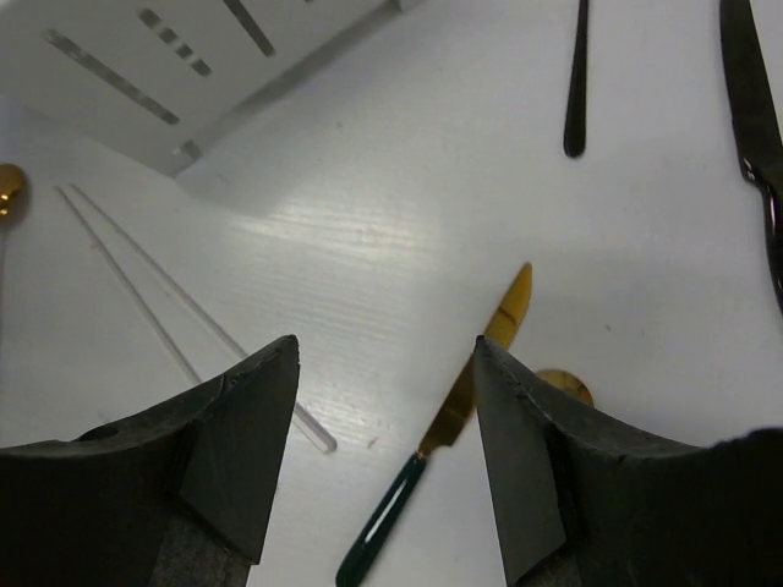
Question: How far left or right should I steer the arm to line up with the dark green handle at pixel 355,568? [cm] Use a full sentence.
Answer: The lateral offset of the dark green handle at pixel 355,568 from the gripper fingertips is 1.9 cm to the left.

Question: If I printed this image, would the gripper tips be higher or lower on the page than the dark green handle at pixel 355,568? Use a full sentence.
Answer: In the image, the gripper tips appear higher than the dark green handle at pixel 355,568.

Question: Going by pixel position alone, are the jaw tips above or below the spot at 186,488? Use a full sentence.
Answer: The jaw tips appear above the spot at 186,488 in the image.

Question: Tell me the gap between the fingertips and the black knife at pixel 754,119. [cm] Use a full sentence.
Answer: The separation between the fingertips and the black knife at pixel 754,119 measures 22.8 cm.

